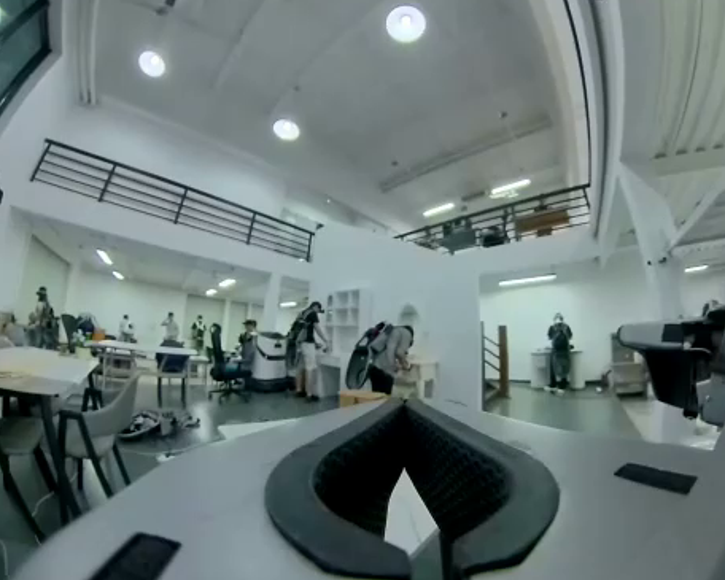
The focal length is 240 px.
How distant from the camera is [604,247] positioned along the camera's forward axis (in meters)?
2.78

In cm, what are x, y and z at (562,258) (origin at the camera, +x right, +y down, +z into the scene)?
(367.8, -58.0, 355.3)

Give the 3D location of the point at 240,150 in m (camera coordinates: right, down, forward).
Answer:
(-2.949, -3.236, 5.006)

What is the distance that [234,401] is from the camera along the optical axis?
3284mm

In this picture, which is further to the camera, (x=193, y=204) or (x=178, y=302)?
(x=178, y=302)

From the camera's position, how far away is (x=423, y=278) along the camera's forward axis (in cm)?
354.4

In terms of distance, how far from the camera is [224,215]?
188.99 inches

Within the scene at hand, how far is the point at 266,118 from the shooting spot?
17.095 ft

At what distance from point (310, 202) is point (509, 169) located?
6.40 meters

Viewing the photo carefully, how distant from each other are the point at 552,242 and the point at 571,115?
258.8cm

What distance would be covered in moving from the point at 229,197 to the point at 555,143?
8.45 meters

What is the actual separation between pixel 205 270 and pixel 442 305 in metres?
5.20

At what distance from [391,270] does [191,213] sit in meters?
4.11

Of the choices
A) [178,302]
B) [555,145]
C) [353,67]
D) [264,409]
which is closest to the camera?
[264,409]

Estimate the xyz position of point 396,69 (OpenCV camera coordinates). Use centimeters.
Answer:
(55.0, -455.5, 385.2)

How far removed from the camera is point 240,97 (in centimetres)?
450.0

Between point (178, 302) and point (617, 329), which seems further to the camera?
point (178, 302)

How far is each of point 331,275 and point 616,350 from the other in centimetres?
616.6

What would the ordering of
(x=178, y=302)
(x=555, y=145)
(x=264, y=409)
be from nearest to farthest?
(x=264, y=409) → (x=555, y=145) → (x=178, y=302)

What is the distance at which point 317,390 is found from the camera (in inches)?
154.73

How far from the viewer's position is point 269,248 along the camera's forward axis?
17.872ft

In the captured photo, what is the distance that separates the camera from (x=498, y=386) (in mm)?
3890

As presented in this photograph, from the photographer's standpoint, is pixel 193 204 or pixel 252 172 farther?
pixel 252 172
